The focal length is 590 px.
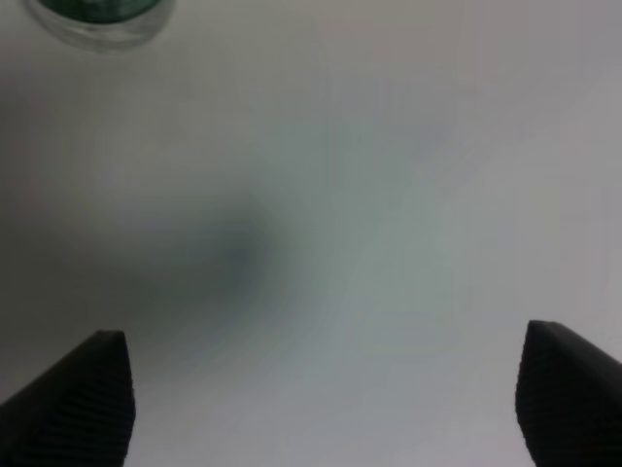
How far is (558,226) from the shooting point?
245 millimetres

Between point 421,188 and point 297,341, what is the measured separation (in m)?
0.080

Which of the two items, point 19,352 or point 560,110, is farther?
point 560,110

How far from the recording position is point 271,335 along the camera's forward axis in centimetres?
20.6

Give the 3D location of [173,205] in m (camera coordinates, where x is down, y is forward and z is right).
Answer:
(-0.010, 0.214, -0.050)

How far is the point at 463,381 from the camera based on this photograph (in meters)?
0.215

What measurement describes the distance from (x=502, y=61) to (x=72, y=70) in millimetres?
180

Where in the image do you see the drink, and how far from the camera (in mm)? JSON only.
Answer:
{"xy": [98, 15], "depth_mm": 204}

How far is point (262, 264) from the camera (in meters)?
0.214

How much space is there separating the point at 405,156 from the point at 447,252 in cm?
4.3

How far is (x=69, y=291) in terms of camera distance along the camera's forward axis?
0.646ft

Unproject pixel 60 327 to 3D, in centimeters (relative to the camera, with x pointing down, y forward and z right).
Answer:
(3.0, 19.3, -8.1)

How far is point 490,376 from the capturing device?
0.218 meters

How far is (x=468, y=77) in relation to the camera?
25.9 cm

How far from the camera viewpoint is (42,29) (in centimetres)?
22.2

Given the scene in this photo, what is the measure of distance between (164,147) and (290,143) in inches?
1.87
